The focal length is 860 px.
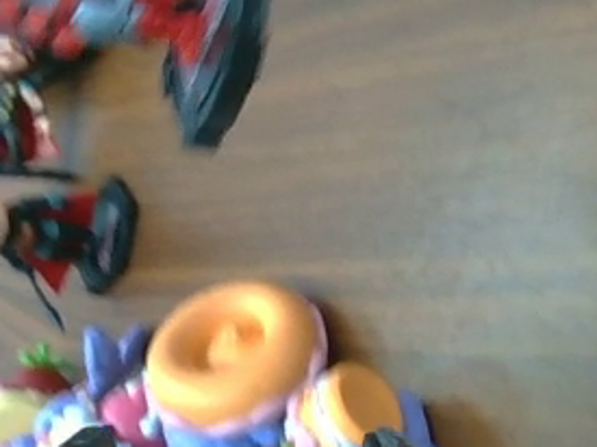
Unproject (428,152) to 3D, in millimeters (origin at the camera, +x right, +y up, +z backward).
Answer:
(38, 20, -261)

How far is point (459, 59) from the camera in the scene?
260mm

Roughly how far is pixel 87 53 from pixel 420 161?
0.927 feet

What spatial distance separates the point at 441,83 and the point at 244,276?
0.106 m

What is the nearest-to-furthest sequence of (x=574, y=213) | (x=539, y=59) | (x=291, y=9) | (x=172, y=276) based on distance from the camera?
(x=574, y=213) → (x=539, y=59) → (x=291, y=9) → (x=172, y=276)

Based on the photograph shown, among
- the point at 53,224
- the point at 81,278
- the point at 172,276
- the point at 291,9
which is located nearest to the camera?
the point at 291,9

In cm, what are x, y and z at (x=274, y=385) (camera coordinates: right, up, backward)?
(-0.7, -4.8, -25.2)

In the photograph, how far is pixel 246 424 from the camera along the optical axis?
25.1 cm

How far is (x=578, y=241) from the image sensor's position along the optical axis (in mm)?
214

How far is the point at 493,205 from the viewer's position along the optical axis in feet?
0.778

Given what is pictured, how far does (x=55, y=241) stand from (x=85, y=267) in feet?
0.084

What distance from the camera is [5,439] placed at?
1.219 feet

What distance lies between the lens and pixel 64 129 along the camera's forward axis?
0.497m

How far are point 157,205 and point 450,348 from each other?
191 millimetres

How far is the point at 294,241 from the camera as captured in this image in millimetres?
304

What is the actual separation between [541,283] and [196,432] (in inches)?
4.37

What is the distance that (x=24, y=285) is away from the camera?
502 mm

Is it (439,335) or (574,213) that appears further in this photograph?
(439,335)

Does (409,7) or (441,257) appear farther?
(409,7)

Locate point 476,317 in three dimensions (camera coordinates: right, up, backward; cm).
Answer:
(4.8, -2.6, -23.3)

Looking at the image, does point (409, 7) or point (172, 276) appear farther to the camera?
point (172, 276)

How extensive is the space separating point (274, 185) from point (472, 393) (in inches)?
4.83

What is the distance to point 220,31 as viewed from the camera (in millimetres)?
151
